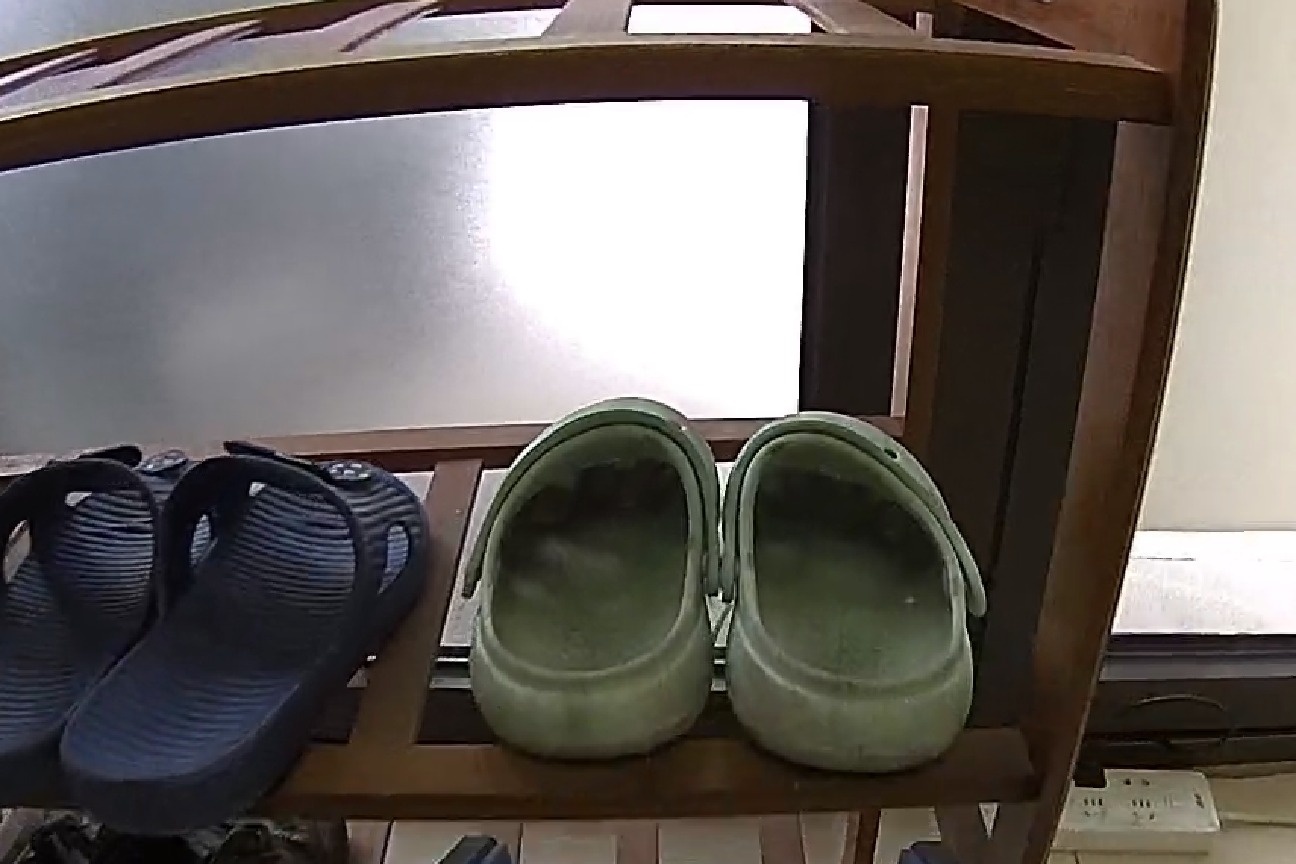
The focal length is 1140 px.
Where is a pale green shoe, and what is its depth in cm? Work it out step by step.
Position in the image: (849, 576)
Edges: (723, 591), (982, 591)
Apparent size = 982 − 723 = 259 px
Actual size ≈ 7.6 cm
Distance from the camera = focal length × actual size ÷ apparent size = 1140 × 7.6 ÷ 259 = 33.5 cm
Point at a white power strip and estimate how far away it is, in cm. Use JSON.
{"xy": [1143, 808], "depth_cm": 87.4}
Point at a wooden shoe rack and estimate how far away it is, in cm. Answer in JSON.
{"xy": [1051, 604], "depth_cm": 30.6}
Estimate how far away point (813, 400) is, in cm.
76.1
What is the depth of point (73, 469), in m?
0.352
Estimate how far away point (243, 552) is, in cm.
36.3
